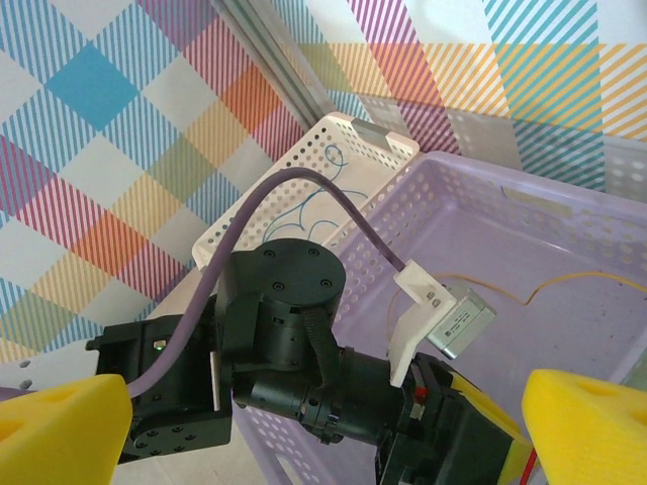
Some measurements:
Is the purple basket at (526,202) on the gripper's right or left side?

Right.

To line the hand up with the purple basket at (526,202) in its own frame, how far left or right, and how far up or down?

7.3 in to the right and 2.1 in down.

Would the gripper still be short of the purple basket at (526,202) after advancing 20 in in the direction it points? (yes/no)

No.

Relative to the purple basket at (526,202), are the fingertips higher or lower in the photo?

Lower.

